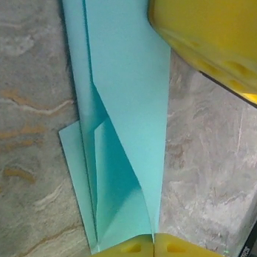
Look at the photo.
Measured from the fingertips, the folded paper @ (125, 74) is 6 centimetres away.
